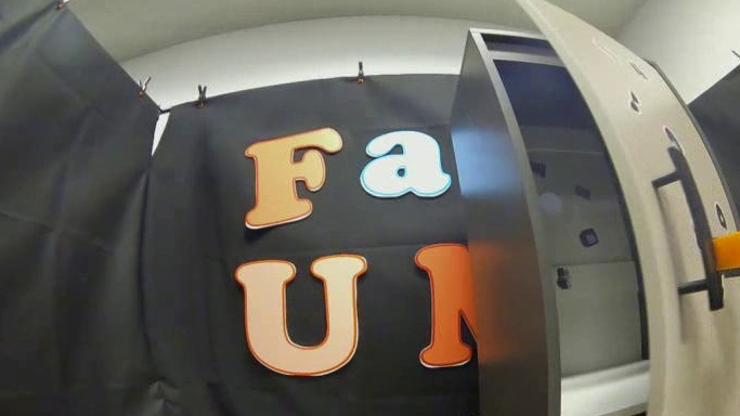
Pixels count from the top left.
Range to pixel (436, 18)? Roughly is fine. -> Depth: 204 cm.
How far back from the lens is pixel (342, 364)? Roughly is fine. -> The camera is 67 cm from pixel (342, 364).
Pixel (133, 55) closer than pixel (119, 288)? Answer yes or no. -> no
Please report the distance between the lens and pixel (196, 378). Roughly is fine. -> That's 70 cm.
